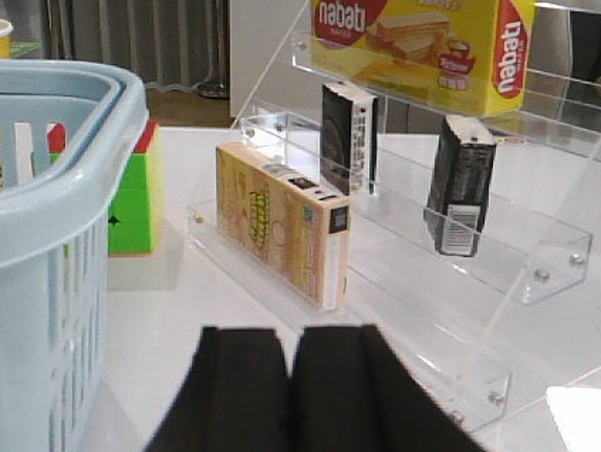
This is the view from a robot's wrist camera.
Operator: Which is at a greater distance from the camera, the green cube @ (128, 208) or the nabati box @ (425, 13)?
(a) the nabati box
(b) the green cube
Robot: b
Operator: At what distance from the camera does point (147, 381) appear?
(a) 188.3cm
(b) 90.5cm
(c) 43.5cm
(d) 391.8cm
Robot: c
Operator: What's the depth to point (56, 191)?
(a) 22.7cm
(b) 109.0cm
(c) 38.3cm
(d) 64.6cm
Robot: a
